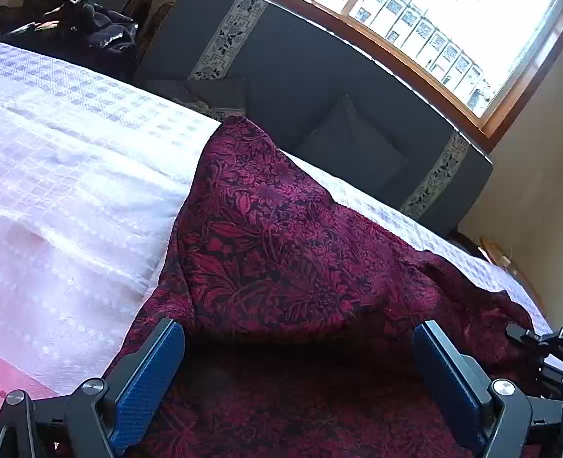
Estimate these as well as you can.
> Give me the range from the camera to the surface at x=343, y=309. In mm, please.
142 millimeters.
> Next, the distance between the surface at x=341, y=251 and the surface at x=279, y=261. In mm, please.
41 millimeters.
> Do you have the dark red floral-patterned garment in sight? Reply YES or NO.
YES.
